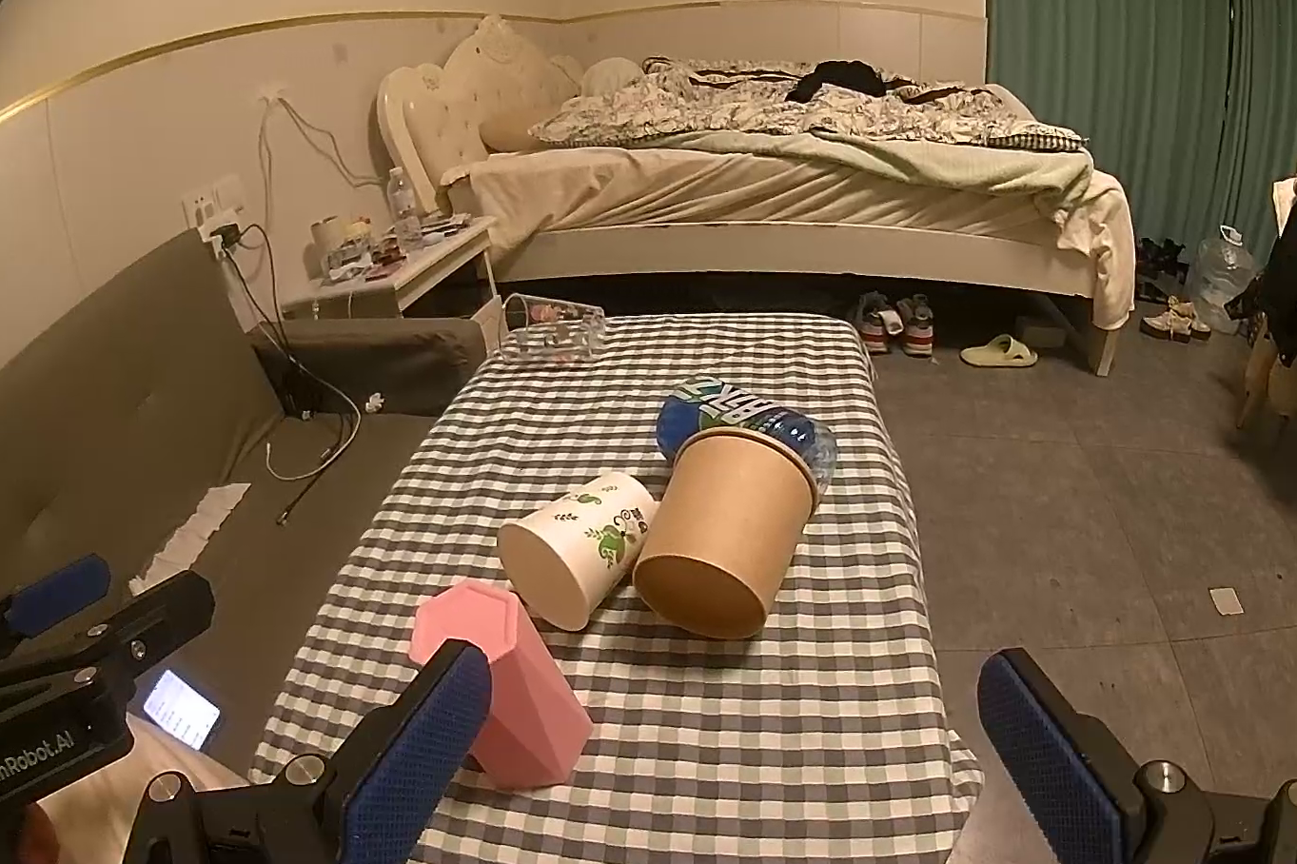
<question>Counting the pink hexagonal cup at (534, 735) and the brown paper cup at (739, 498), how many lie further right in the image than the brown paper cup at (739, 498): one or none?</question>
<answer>none</answer>
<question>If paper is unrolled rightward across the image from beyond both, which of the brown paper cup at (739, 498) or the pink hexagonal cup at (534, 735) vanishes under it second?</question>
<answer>the brown paper cup</answer>
